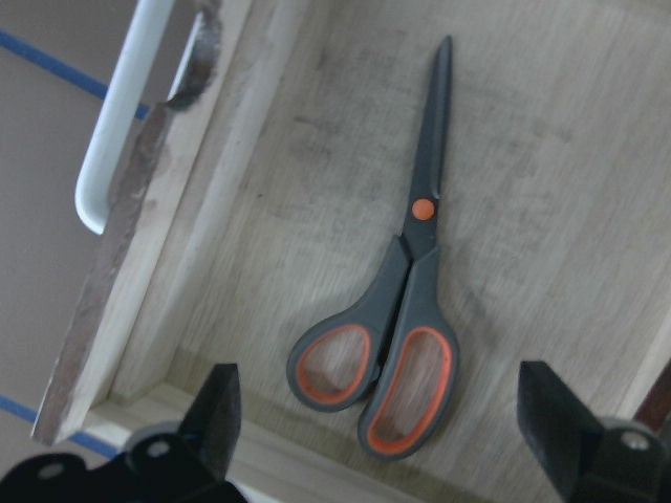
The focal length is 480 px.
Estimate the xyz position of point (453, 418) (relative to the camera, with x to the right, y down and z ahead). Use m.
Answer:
(0.054, 0.080, 0.231)

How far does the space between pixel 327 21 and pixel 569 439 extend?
0.651 ft

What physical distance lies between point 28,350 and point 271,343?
8.48 inches

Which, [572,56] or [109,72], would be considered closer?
[572,56]

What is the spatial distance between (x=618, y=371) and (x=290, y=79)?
0.203m

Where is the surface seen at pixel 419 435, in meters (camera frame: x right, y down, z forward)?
(0.037, 0.086, 0.224)

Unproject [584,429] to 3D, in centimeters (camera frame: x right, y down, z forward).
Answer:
(5.3, 3.9, 10.6)

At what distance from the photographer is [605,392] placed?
223 millimetres

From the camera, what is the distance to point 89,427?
0.658 feet

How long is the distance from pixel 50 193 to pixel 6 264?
5.9 cm

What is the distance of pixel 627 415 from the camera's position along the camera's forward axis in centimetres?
22.2

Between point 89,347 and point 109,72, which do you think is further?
point 109,72

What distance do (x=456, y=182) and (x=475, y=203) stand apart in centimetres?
1.3

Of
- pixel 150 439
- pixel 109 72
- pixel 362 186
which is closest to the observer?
pixel 150 439

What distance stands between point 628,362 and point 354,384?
12.5cm

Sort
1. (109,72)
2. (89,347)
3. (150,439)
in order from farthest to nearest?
1. (109,72)
2. (89,347)
3. (150,439)

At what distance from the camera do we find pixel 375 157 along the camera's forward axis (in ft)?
0.745

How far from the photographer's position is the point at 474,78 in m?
0.221

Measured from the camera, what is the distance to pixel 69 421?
0.187m

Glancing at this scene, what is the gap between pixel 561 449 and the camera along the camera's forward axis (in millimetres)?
114

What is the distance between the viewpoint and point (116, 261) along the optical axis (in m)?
0.178

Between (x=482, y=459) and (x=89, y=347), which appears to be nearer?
(x=89, y=347)

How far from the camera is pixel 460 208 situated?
224mm
